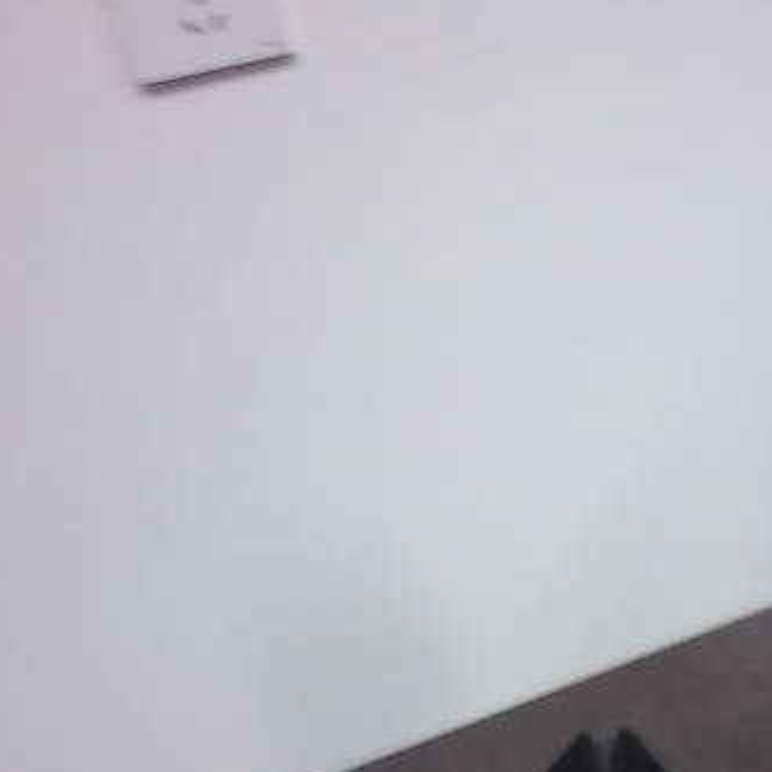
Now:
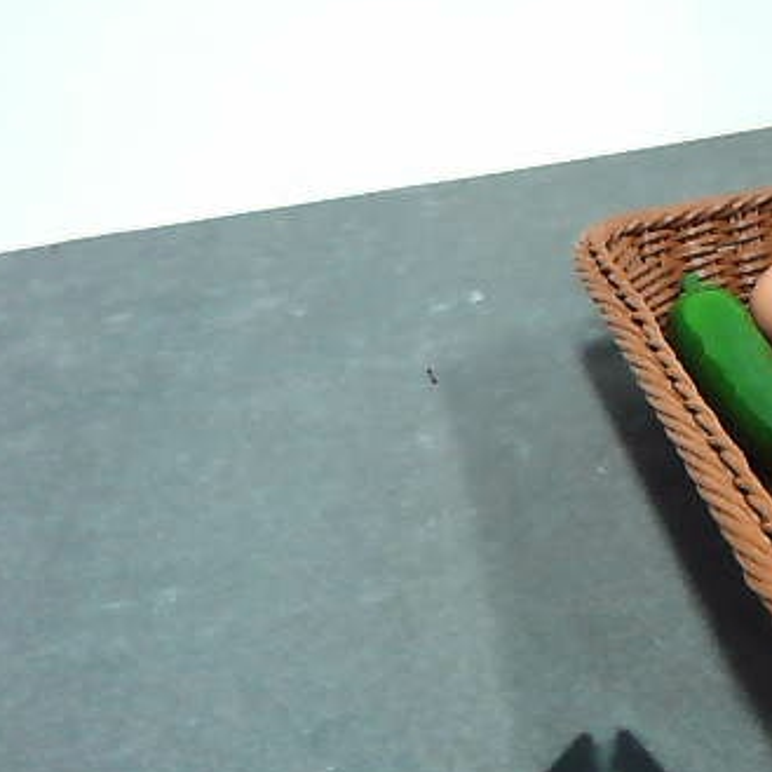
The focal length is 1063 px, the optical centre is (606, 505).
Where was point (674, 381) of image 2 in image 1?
out of view
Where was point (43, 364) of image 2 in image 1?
out of view
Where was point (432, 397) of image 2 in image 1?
out of view
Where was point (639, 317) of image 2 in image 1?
out of view
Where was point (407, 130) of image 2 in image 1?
[375, 718]
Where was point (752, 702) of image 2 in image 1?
out of view
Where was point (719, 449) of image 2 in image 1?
out of view
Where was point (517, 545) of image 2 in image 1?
out of view
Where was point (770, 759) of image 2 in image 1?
out of view
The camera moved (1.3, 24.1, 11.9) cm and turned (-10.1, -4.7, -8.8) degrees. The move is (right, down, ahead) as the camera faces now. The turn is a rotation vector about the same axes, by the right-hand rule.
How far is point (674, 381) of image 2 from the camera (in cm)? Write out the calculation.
In image 1: out of view, so can't triangulate
Depth ≈ 31.6 cm
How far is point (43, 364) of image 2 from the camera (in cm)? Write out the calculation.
In image 1: out of view, so can't triangulate
Depth ≈ 53.9 cm
